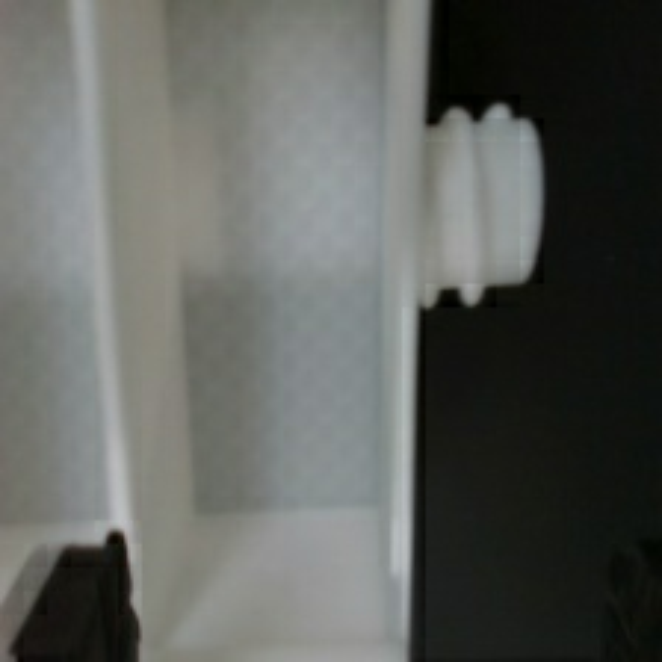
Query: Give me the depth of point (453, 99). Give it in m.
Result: 0.129 m
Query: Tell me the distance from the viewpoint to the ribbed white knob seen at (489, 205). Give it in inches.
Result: 3.8 in
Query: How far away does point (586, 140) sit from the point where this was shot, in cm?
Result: 13.0 cm
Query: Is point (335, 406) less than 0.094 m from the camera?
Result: no
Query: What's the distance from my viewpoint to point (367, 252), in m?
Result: 0.135 m
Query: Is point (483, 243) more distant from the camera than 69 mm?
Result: yes
